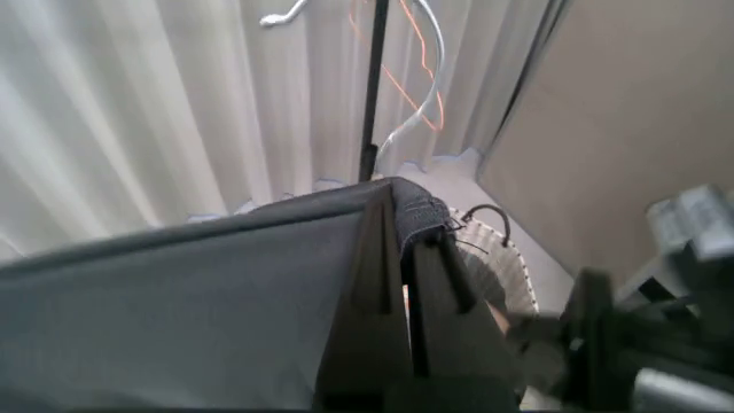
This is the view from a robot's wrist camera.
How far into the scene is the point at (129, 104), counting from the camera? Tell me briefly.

The depth at the point at (129, 104) is 43.9 inches.

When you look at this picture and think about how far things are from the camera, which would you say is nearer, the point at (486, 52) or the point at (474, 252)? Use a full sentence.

Looking at the point at (486, 52) and the point at (474, 252), the camera sits closer to the point at (474, 252).

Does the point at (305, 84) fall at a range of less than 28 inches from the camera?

Nope

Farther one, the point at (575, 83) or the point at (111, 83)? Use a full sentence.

Measured from the camera, the farther of the point at (575, 83) and the point at (111, 83) is the point at (575, 83).

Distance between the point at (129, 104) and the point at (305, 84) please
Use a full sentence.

The distance from the point at (129, 104) to the point at (305, 84) is 21.4 inches.

